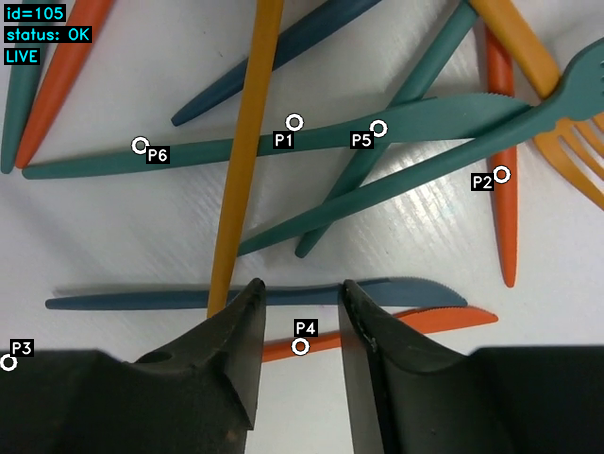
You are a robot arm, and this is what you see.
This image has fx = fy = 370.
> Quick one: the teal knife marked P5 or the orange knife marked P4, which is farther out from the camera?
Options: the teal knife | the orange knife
the orange knife
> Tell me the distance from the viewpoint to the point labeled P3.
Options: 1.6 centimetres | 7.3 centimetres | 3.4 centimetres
3.4 centimetres
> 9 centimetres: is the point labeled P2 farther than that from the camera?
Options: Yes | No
Yes
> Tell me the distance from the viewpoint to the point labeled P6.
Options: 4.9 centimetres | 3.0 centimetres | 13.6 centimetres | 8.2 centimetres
13.6 centimetres
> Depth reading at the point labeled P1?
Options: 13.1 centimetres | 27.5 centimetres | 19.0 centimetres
13.1 centimetres
